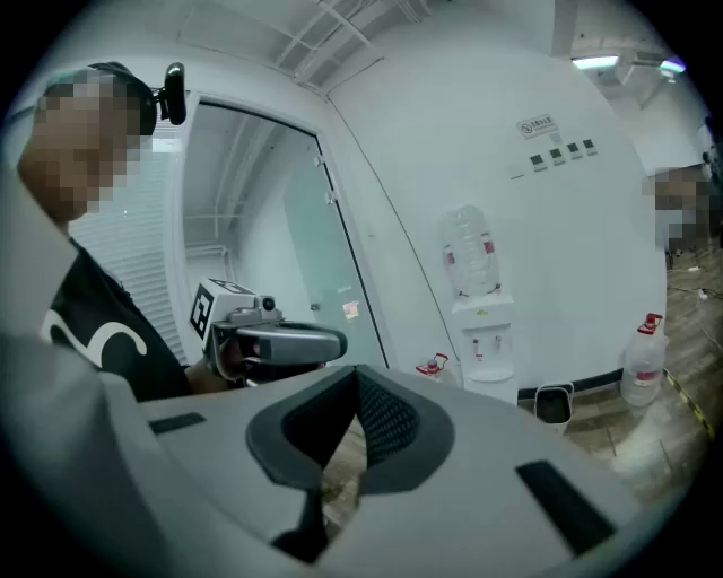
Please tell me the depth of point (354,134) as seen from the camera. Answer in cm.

118.0 cm

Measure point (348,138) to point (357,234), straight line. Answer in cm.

93.5 cm

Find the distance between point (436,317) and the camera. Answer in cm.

108.7 cm

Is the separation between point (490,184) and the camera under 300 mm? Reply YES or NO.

NO

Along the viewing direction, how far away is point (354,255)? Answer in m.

1.096 m

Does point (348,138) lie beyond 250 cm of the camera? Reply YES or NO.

NO

